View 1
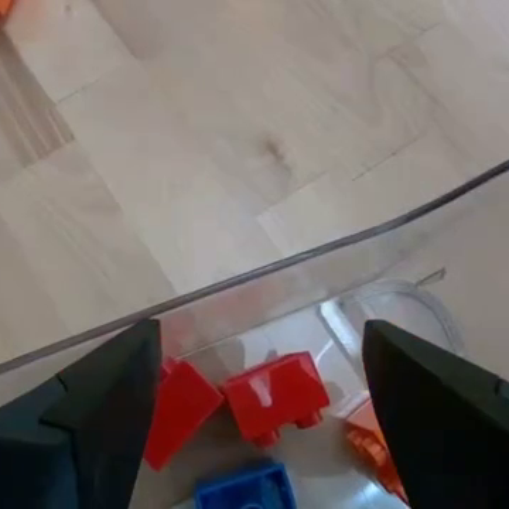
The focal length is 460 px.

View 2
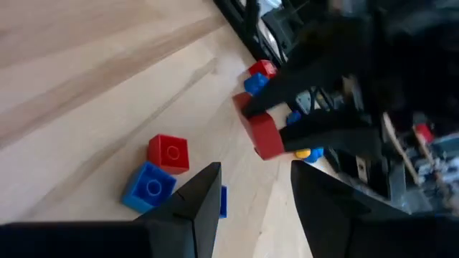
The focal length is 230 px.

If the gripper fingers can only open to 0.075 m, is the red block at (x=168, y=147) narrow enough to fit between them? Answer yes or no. Yes
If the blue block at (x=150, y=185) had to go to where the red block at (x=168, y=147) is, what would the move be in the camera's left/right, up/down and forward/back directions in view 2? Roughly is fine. Right 0.01 m, then up 0.03 m, then forward 0.02 m
